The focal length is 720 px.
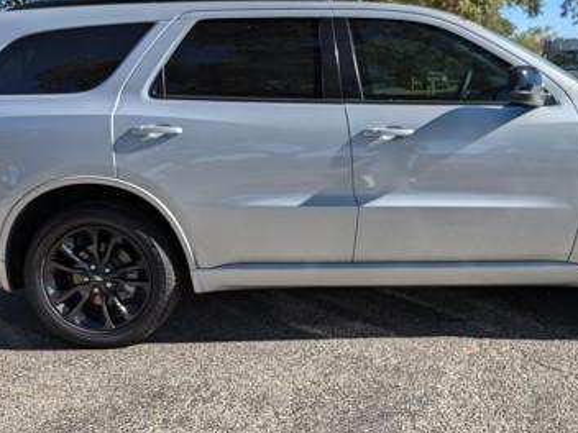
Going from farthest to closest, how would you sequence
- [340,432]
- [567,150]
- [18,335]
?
[18,335]
[567,150]
[340,432]

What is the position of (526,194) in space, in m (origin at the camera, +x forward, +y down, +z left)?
(3.62, -0.12, -1.24)

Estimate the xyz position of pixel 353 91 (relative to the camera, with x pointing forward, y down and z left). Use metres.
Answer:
(3.75, -0.66, -0.34)

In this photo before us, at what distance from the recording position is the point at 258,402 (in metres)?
3.35

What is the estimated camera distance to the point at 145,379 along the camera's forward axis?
367 centimetres

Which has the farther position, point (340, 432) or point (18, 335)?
point (18, 335)

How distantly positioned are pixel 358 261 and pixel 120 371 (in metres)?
1.34

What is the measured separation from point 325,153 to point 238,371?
3.93ft

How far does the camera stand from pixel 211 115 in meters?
3.79

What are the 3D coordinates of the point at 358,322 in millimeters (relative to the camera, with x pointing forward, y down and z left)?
(4226, 628, -417)

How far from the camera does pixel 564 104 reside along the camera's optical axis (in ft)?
11.8

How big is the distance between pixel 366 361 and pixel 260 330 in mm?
778

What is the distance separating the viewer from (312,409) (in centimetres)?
324

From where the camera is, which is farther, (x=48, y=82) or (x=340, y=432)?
(x=48, y=82)

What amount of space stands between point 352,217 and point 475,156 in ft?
2.34

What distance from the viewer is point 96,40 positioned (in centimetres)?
400

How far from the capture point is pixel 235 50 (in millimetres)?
3905

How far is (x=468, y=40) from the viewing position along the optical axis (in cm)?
372

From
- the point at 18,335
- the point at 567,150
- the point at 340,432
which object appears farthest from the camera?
the point at 18,335

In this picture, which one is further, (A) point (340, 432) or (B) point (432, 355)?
(B) point (432, 355)

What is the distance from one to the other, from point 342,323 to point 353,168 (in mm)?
1025

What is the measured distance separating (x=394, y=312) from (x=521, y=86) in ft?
5.21

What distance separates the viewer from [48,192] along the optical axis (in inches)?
157
